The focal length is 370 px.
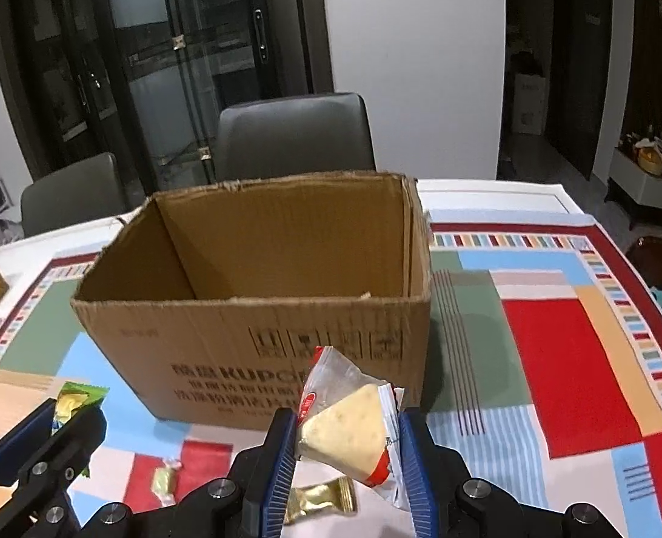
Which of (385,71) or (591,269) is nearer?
(591,269)

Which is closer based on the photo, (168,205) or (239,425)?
(239,425)

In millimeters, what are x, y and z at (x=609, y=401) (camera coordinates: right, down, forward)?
(251, 111, 252)

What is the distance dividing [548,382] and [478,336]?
3.30 inches

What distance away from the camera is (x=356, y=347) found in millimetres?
194

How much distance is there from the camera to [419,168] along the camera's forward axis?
53.11 inches

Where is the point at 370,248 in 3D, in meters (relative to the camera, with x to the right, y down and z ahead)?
(0.034, -0.018, 0.328)

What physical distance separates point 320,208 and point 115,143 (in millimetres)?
1691

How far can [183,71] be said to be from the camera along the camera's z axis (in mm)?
1278

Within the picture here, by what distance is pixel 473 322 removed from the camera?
353mm

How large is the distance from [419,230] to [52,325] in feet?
1.711

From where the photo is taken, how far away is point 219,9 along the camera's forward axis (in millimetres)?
1117

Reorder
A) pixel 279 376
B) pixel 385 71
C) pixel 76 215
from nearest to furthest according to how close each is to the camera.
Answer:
pixel 279 376
pixel 76 215
pixel 385 71

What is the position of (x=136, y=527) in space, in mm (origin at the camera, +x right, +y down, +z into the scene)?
(-44, 54, 59)

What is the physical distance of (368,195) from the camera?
0.296 meters

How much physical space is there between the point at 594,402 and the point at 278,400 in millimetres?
271

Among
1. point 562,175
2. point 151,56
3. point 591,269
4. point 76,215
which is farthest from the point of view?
point 562,175

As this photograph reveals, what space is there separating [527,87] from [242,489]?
11.776ft

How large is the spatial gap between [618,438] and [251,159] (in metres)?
0.880

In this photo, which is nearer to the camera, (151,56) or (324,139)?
(324,139)

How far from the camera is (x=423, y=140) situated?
1.279 m

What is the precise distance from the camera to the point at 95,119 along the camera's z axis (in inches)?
55.73

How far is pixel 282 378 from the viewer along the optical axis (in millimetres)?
221
